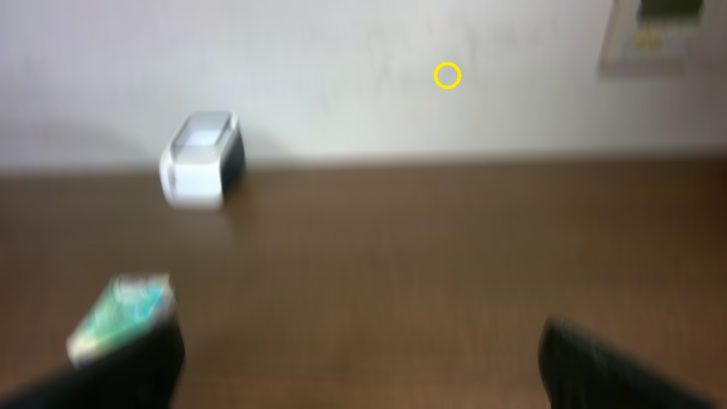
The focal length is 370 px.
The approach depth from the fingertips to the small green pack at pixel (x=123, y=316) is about 165 millimeters.
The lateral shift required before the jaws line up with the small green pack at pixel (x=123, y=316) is 199 millimeters left.
